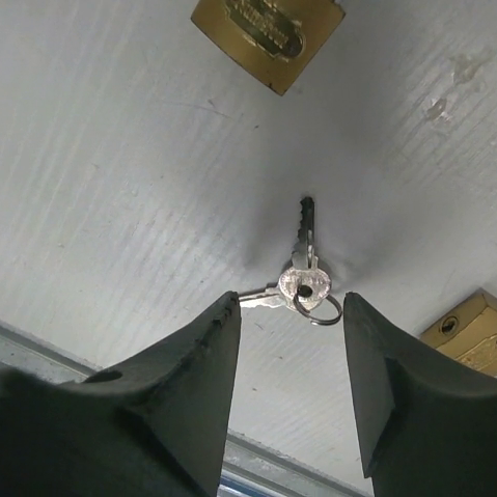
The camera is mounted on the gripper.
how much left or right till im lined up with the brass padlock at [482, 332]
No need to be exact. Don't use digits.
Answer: right: seven centimetres
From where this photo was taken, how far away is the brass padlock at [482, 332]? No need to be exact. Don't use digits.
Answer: fifteen centimetres
